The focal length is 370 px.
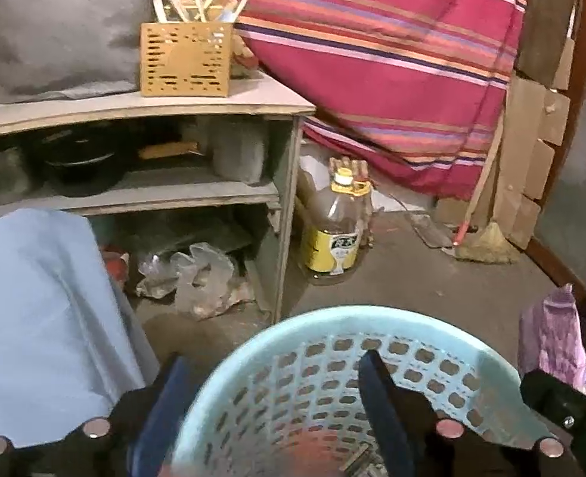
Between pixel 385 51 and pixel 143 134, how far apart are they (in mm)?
711

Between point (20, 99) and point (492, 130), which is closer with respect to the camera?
point (20, 99)

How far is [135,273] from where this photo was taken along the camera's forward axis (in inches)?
32.43

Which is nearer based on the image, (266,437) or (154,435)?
(154,435)

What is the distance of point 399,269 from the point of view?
1200mm

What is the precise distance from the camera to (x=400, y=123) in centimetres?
111.5

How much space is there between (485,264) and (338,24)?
101.1 cm

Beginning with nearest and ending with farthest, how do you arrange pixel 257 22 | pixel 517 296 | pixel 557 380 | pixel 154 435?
pixel 154 435
pixel 557 380
pixel 257 22
pixel 517 296

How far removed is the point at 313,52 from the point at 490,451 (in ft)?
3.27

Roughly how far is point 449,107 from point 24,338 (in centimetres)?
130.2

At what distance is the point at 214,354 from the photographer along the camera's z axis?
0.82 meters

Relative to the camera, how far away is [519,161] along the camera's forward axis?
1.30 metres

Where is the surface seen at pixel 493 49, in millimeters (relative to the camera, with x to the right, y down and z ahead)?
(726, -684, 1047)

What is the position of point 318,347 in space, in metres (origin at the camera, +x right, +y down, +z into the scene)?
(0.019, 0.080, 0.263)

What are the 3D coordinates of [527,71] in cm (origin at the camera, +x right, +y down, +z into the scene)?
(97.0, -69.7, 117.2)

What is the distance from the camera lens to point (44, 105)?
53.0 cm

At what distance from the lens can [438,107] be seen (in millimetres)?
1123

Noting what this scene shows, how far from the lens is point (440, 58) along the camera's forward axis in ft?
3.33

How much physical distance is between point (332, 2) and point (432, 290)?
0.92 metres

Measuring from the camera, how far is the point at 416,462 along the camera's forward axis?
0.07 meters

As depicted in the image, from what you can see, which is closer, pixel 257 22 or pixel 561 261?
pixel 257 22

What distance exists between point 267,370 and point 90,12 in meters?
0.63

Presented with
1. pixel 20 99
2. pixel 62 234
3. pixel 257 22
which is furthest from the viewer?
pixel 257 22
